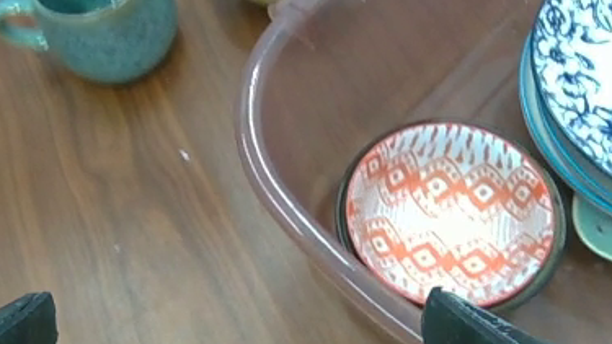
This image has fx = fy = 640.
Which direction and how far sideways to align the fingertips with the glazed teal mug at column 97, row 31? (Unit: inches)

left: 4.1 inches

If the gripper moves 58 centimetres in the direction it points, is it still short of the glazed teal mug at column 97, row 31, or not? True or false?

false

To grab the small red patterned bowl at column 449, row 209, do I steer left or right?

right

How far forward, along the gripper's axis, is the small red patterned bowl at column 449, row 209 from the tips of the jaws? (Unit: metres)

0.195 metres

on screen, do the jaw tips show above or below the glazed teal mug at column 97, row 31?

below

